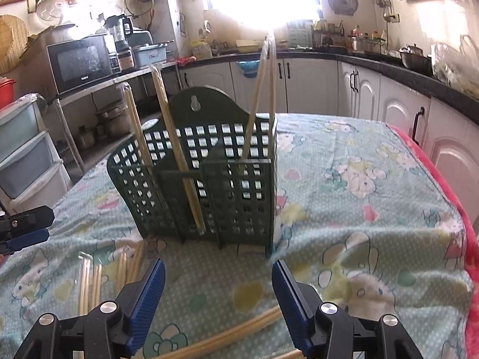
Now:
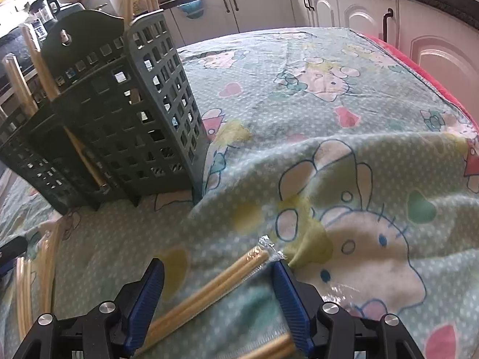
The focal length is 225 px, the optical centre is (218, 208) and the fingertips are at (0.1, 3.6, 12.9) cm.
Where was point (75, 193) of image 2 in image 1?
[169, 226]
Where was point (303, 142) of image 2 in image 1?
[341, 229]
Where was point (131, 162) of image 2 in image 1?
[233, 219]
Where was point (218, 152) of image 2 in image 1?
[285, 225]
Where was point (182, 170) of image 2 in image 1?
[267, 234]
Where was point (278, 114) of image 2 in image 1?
[325, 204]
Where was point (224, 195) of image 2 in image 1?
[290, 255]
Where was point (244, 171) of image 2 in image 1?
[304, 243]
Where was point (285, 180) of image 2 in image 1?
[327, 252]
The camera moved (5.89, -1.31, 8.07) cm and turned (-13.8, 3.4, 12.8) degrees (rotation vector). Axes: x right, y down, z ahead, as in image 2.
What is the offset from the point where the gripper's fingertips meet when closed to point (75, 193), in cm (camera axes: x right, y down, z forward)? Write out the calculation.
Match in image 1: (169, 226)
Lens distortion: too large to triangulate
Depth by eye ≈ 18.0 cm
Right of the camera ≈ -13.6 cm
Down from the camera ≈ -1.4 cm
From the fingertips = (right, down, depth) − fingertips = (-13.6, -1.4, 18.0) − (0.1, 3.6, 12.9) = (-13.7, -5.0, 5.1) cm
If I closed now, would that point be between the fingertips? no
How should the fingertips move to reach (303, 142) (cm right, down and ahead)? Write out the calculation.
Match in image 1: (341, 229)
Lens distortion: too large to triangulate
Depth by eye ≈ 14.4 cm
Right of the camera ≈ 5.9 cm
Down from the camera ≈ -4.7 cm
From the fingertips = (right, down, depth) − fingertips = (5.9, -4.7, 14.4) − (0.1, 3.6, 12.9) = (5.8, -8.3, 1.5) cm
If I closed now, would that point be between the fingertips? no
